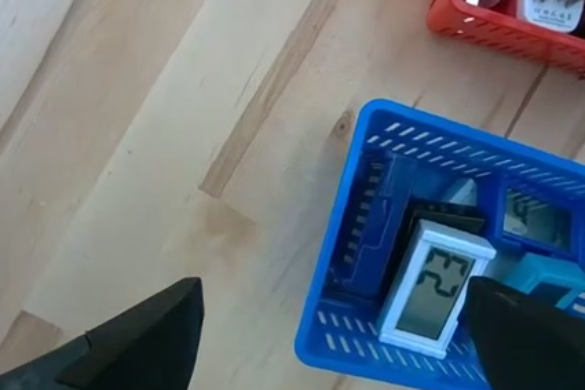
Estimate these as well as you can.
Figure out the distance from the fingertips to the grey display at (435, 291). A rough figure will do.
12cm
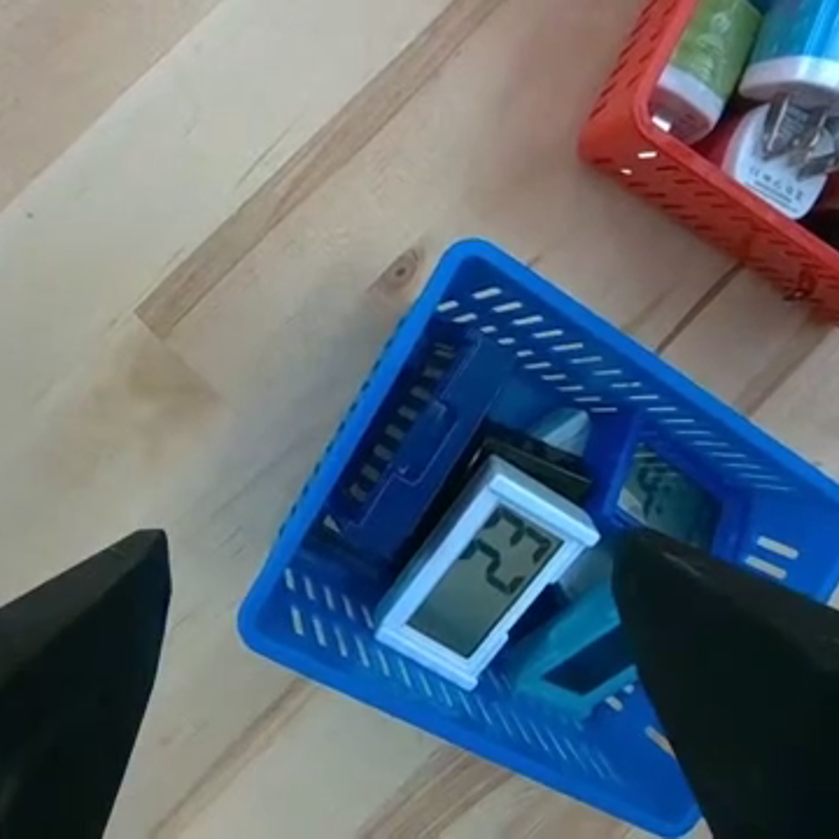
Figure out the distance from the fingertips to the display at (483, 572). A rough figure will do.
11cm
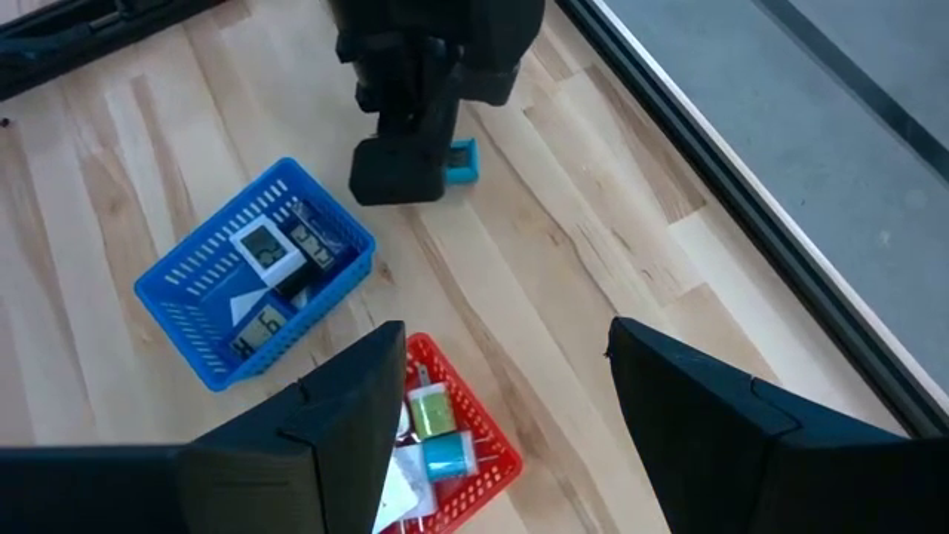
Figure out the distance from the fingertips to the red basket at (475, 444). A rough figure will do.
25cm
